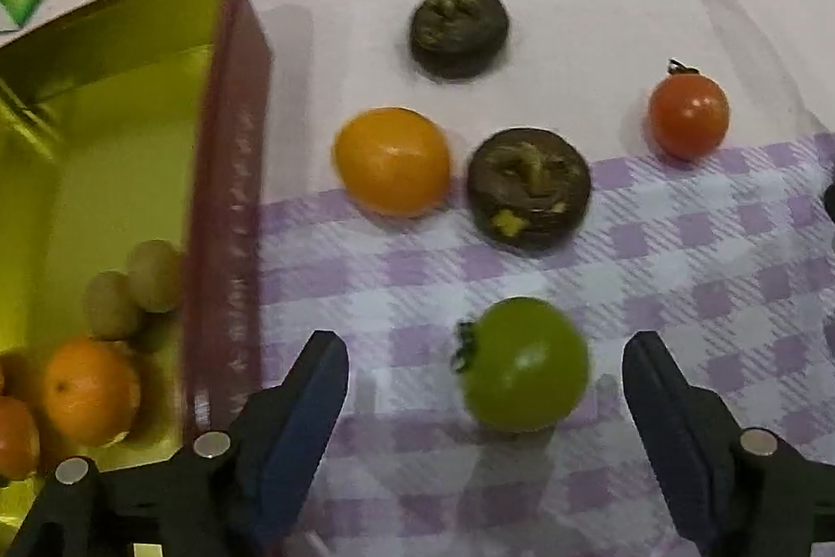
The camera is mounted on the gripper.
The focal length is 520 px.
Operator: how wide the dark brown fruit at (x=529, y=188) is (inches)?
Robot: approx. 1.6 in
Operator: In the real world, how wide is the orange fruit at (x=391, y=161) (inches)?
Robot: approx. 1.5 in
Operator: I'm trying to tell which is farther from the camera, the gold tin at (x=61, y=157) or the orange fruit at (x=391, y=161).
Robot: the gold tin
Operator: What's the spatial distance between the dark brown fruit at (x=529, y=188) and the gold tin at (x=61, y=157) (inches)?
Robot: approx. 8.9 in
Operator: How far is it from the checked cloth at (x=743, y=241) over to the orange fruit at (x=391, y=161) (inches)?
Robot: approx. 5.0 in
